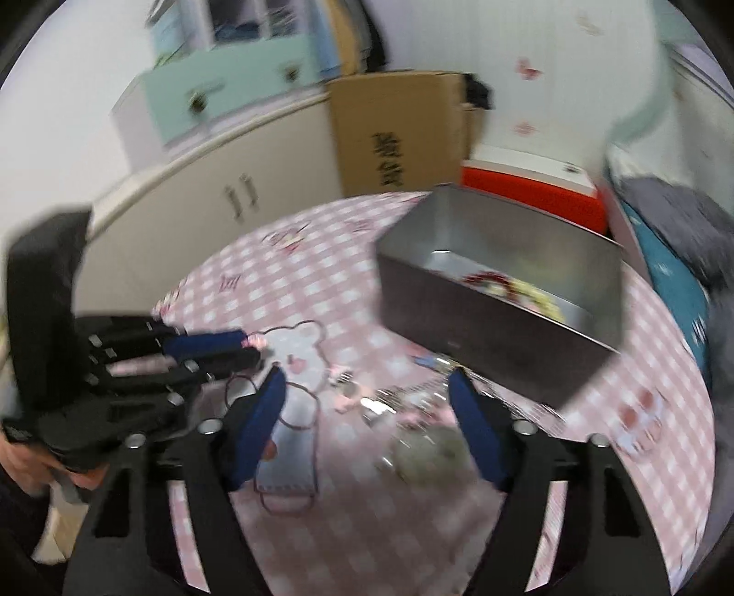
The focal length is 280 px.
The depth of the pale green pendant near (431, 452) is 128 mm.
The range from the camera to the spot at pixel (459, 82) is 816 mm.
Measured in 3D, the distance from the grey metal tin near (480, 321) to the pale green pendant near (431, 452) is 72 mm.
